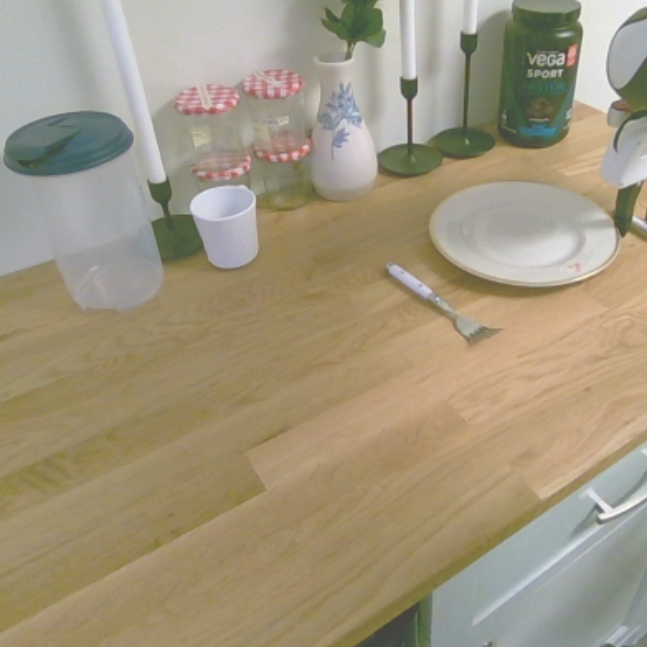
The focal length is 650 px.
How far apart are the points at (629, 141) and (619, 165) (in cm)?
3.2
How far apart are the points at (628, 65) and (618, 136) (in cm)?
13.1
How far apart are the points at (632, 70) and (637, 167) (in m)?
0.183
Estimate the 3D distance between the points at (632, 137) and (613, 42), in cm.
13.3
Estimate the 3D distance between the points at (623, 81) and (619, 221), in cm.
27.1
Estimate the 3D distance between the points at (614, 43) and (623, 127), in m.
0.122
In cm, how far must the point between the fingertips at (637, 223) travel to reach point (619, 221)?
4.5
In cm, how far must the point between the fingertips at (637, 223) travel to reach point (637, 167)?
13.8
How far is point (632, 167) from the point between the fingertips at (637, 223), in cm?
14.5
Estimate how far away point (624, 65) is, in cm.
65.0
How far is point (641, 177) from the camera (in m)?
0.815
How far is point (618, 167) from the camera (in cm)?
78.4
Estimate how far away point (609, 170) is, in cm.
79.4
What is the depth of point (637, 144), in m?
0.770
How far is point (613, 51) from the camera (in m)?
0.668
